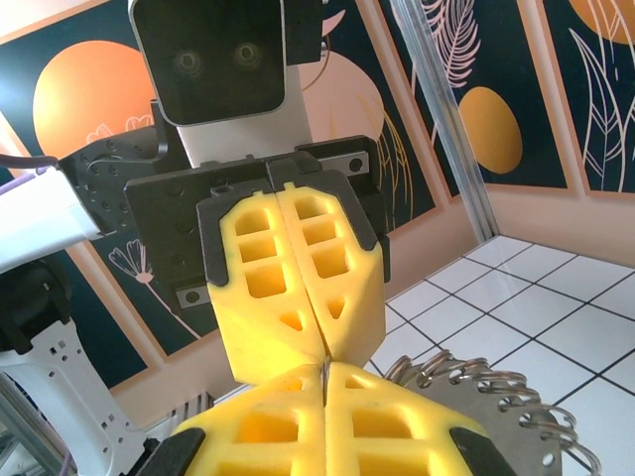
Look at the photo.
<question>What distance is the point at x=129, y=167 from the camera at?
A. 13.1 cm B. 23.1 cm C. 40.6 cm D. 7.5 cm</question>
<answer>B.</answer>
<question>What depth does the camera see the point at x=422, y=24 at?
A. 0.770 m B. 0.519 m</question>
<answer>A.</answer>
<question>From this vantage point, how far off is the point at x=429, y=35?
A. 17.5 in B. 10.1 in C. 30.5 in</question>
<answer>C.</answer>
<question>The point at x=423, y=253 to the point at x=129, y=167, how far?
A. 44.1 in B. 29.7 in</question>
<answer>B.</answer>
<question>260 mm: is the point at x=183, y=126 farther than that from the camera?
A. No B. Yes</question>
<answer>A.</answer>
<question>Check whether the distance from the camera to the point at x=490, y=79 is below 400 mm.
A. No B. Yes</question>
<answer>A.</answer>
